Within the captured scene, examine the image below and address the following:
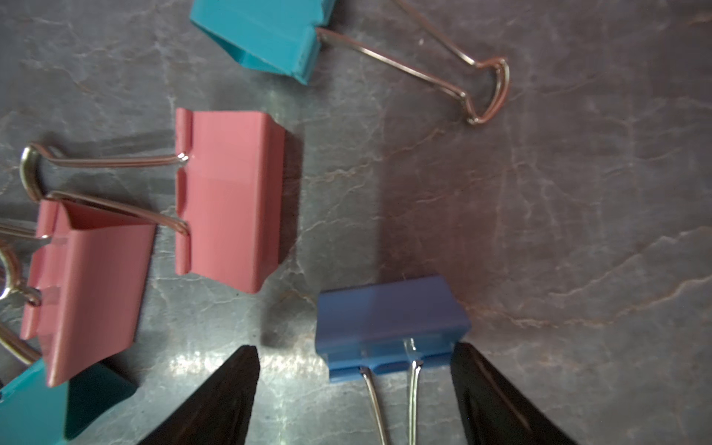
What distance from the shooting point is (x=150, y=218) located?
0.320 feet

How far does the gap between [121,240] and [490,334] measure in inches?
5.87

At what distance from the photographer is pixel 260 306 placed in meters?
0.103

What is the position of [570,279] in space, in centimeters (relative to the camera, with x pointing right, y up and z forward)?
(9.1, -2.3, 10.3)

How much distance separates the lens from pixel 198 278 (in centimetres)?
10.2

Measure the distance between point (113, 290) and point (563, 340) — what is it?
18.2 centimetres

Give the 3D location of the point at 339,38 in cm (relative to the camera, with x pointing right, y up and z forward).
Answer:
(-0.4, 6.0, 8.9)

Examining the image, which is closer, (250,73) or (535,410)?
(535,410)

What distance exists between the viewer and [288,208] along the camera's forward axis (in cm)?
9.8

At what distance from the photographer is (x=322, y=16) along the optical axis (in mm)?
76

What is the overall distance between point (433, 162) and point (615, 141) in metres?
0.070

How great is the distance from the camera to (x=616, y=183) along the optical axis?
0.321 feet

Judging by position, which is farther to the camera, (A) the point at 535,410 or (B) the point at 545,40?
(B) the point at 545,40

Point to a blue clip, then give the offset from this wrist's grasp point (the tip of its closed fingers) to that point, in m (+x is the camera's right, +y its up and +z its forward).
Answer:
(388, 323), offset (0.012, 0.018, -0.011)

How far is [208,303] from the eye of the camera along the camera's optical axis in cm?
10.3

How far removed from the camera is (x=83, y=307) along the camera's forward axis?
8.8cm
